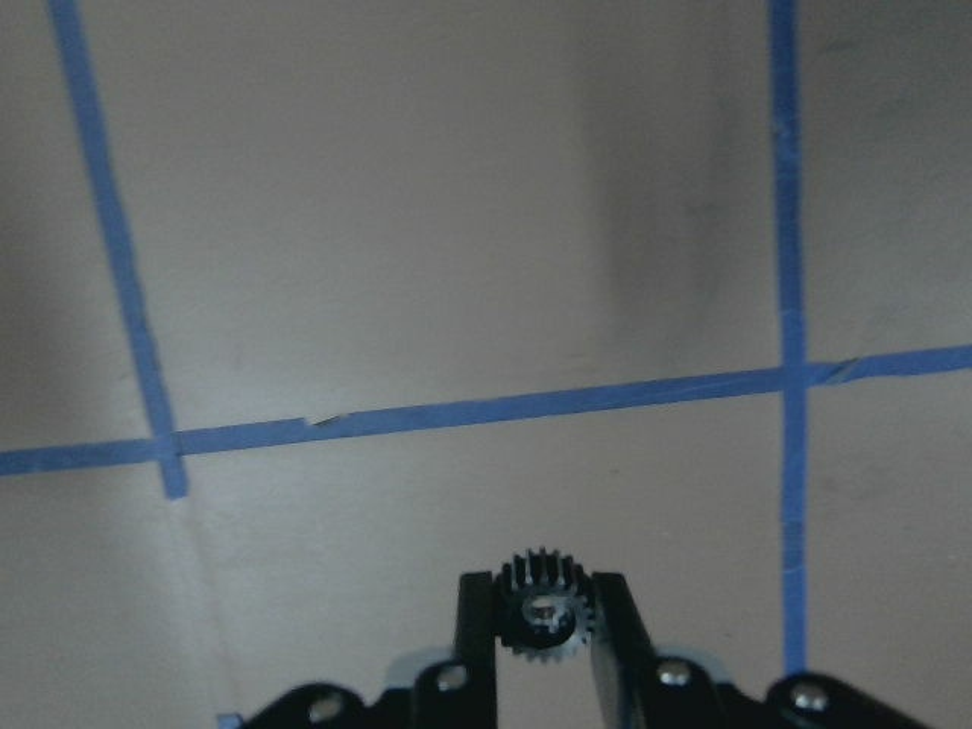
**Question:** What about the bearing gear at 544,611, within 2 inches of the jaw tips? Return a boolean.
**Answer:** True

